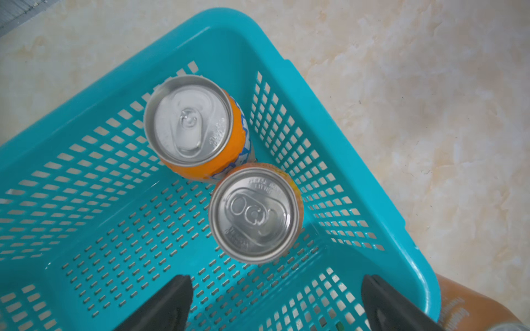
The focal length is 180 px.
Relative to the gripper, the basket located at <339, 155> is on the right.
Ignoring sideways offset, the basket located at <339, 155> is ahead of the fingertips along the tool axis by 5.4 centimeters.
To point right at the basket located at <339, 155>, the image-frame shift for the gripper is up.
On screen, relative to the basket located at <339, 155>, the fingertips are lower.
